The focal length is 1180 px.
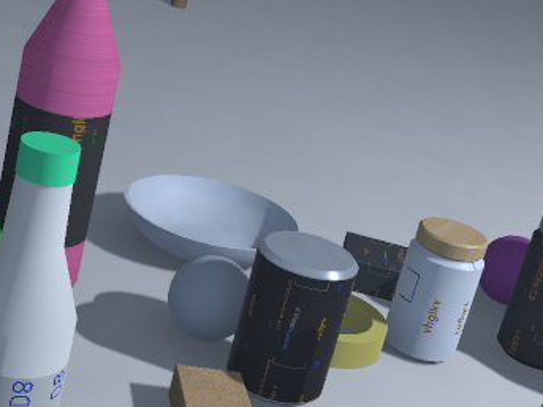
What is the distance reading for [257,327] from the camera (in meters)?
0.845

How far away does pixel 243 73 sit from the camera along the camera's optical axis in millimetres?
1731

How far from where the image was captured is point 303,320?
833 millimetres

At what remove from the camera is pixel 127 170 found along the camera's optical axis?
123.7 cm

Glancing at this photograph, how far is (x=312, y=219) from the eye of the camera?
1236 millimetres

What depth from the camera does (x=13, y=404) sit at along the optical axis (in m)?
0.591

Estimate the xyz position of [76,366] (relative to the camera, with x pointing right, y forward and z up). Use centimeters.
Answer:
(-13.9, 83.9, -11.7)

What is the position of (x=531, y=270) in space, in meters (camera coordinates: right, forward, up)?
(0.218, 1.013, -0.056)

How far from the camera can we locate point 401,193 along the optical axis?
1.386 m

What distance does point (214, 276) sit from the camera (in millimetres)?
893

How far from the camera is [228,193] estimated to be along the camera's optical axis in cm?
115.5

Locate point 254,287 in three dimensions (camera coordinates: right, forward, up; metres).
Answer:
(-0.013, 0.847, -0.060)
